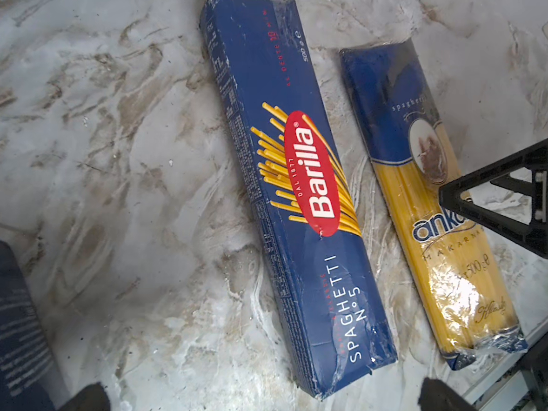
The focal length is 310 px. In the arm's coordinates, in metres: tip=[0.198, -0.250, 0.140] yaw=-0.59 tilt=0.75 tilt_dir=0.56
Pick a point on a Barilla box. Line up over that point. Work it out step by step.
Barilla box: at (338, 336)
Where the gripper would land: (199, 338)
Gap right in the image: about 0.085 m
Gap up in the image: about 0.001 m
Image right, in the arm's axes = (cos(yaw), sin(yaw)) = (cos(-0.59), sin(-0.59)) = (0.831, -0.556)
Image up, in the arm's axes = (-sin(yaw), cos(yaw)) = (0.556, 0.831)
Move = gap right * image right + gap up * image up = 0.085 * (0.831, -0.556) + 0.001 * (0.556, 0.831) = (0.071, -0.046) m
New position = tip + move = (0.198, -0.250) + (0.071, -0.046) = (0.269, -0.296) m
Distance to move = sqrt(0.071^2 + (-0.046)^2) = 0.085 m
Lined up before moving (within 0.02 m)? 0.085 >= 0.02, so no
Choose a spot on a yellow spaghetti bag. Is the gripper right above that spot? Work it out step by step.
Yellow spaghetti bag: at (456, 273)
Where the gripper would land: (199, 338)
Gap right in the image: about 0.211 m
Gap up in the image: about 0.043 m
Image right, in the arm's axes = (cos(yaw), sin(yaw)) = (cos(-0.59), sin(-0.59)) = (0.831, -0.556)
Image up, in the arm's axes = (-sin(yaw), cos(yaw)) = (0.556, 0.831)
Move = gap right * image right + gap up * image up = 0.211 * (0.831, -0.556) + 0.043 * (0.556, 0.831) = (0.199, -0.082) m
New position = tip + move = (0.198, -0.250) + (0.199, -0.082) = (0.397, -0.332) m
Distance to move = sqrt(0.199^2 + (-0.082)^2) = 0.215 m
Lined up (within 0.02 m)? 0.215 >= 0.02, so no
